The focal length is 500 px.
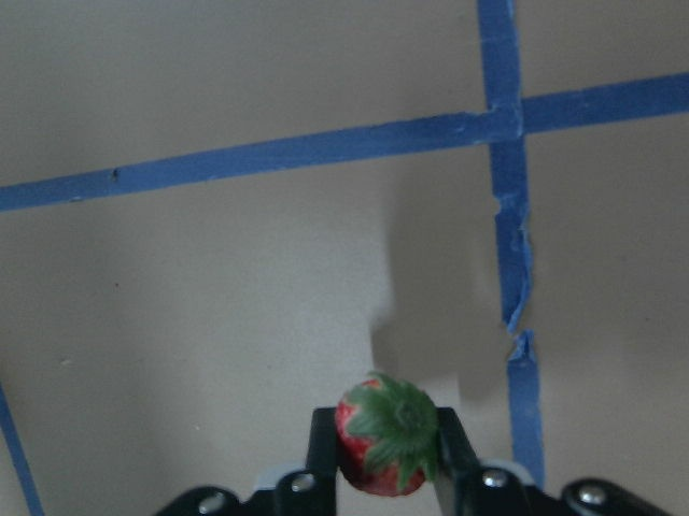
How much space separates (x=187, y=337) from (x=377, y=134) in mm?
107

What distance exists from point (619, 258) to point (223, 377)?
14.4 centimetres

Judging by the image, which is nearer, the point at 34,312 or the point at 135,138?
the point at 135,138

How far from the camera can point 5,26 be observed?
183mm

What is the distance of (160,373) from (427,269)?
0.119 metres

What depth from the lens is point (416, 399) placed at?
0.146m

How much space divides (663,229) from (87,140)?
19.2 cm

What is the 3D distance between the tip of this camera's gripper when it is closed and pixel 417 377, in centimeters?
2.3

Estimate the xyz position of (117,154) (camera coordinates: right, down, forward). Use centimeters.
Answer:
(-8.3, -3.9, 18.3)

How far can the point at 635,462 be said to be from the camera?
0.509 ft

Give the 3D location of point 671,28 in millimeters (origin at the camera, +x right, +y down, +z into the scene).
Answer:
(82, -58, 125)

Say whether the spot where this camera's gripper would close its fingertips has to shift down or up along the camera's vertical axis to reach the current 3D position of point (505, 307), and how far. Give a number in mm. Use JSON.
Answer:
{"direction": "up", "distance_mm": 43}

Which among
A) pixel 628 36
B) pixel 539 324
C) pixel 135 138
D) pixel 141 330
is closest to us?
pixel 628 36

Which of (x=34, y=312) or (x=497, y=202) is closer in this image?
(x=497, y=202)

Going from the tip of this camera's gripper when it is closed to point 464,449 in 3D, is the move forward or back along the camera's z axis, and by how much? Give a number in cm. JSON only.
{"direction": "back", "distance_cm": 3.1}

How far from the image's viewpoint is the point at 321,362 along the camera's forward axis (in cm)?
17.9

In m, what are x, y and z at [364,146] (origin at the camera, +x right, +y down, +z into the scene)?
(0.006, -0.035, 0.155)

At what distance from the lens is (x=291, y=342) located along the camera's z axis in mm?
181

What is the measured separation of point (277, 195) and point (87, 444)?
0.507ft

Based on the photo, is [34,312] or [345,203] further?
[34,312]

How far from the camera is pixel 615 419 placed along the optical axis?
0.154 metres

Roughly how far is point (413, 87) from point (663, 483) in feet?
0.472

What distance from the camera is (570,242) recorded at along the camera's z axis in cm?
14.4

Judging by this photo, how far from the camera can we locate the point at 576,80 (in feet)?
0.438

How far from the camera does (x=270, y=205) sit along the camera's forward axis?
16.9 cm

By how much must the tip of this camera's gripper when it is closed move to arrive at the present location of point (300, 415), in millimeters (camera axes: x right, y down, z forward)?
(-29, 1, 27)

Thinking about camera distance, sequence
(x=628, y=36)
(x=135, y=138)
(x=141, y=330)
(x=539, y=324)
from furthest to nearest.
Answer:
(x=141, y=330)
(x=135, y=138)
(x=539, y=324)
(x=628, y=36)
